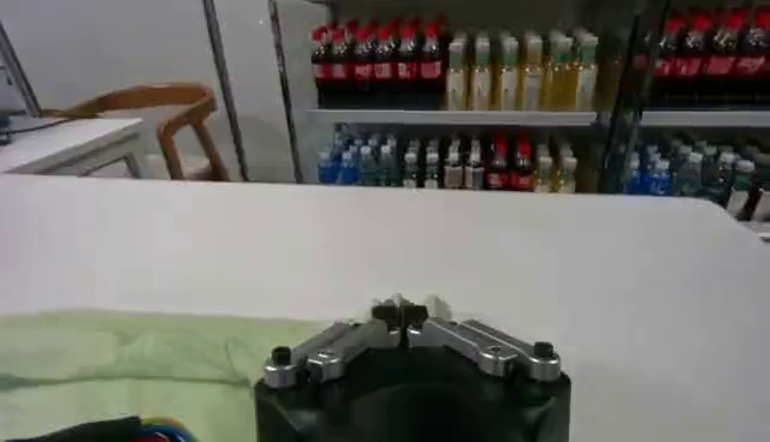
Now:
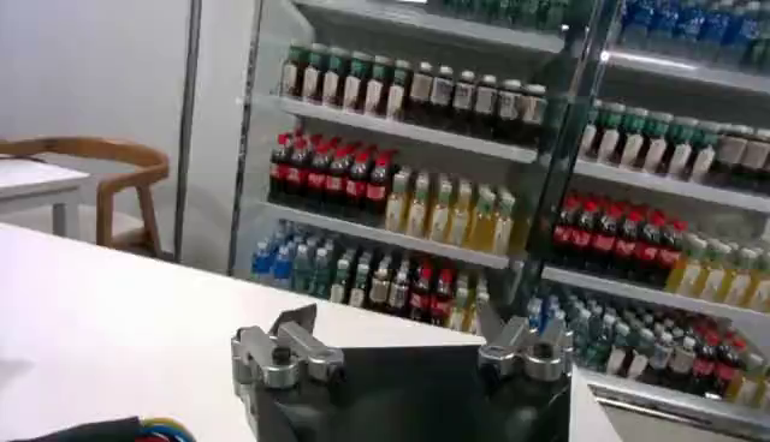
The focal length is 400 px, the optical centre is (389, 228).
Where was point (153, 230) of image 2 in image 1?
[219, 164]
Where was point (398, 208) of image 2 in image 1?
[460, 82]
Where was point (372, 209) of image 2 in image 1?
[431, 90]
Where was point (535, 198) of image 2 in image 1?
[625, 31]
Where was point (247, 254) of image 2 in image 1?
[312, 168]
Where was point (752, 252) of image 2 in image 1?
out of view
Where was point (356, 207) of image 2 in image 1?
[413, 91]
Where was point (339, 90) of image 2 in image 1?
out of view
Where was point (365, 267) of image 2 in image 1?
[433, 156]
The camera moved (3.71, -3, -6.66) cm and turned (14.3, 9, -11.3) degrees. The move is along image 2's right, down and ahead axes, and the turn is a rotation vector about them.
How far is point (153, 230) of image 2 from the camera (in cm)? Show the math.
Match in image 1: (219, 164)
Lens distortion: small
Corrected for the turn = (219, 164) rotated by (-14.3, -9, 11.3) degrees = (151, 222)
Disparity in y = 222 - 230 = -8 px, too small to triangulate
Estimated depth ≈ 159.7 cm
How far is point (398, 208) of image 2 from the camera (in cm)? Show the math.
Match in image 1: (460, 82)
Lens distortion: small
Corrected for the turn = (460, 82) rotated by (-14.3, -9, 11.3) degrees = (410, 198)
Disparity in x = 410 - 398 = 12 px
Pixels from centre = 410 - 389 = 21 px
Depth = (focal length × move right - pixels from centre × move ahead) / disparity = (400 × 3.71 - 21 × (-6.66)) / 12 = (1484 - (-139.86)) / 12 = 1623.86 / 12 = 135.3 cm
